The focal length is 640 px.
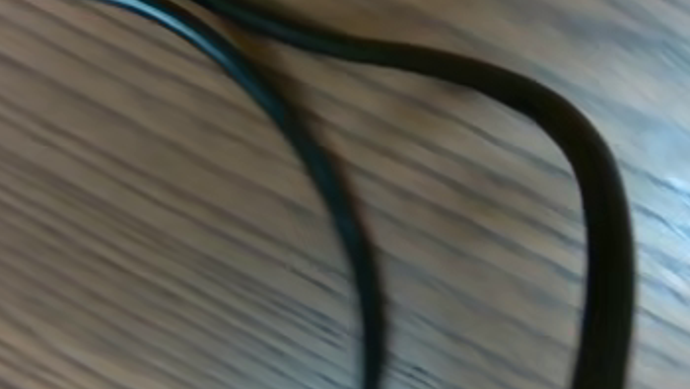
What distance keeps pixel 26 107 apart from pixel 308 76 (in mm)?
64

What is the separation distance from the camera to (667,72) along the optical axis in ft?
0.39

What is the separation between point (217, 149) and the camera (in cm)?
14.1

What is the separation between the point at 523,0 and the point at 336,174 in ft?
0.17

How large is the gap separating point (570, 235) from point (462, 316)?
0.094 ft

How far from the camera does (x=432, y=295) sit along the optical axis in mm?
135

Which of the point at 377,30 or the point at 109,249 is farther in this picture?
the point at 109,249

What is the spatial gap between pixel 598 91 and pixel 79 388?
0.451 ft

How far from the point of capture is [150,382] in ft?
0.51

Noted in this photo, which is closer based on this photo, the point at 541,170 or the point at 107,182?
the point at 541,170

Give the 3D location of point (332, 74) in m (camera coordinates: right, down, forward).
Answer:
(-0.002, -0.024, 0.133)

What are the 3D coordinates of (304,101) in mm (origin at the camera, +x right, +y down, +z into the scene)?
(-8, -19, 135)

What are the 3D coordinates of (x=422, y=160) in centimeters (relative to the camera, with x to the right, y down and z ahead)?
(1.6, -0.7, 13.2)

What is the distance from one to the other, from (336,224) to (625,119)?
0.203ft

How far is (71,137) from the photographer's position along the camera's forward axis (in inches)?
5.86

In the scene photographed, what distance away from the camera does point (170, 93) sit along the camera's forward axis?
14.2cm

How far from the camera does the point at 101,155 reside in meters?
0.15

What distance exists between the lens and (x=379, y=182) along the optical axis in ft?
0.44

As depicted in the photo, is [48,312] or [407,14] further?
[48,312]

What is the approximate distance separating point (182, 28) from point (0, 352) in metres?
0.09

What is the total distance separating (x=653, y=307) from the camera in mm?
125
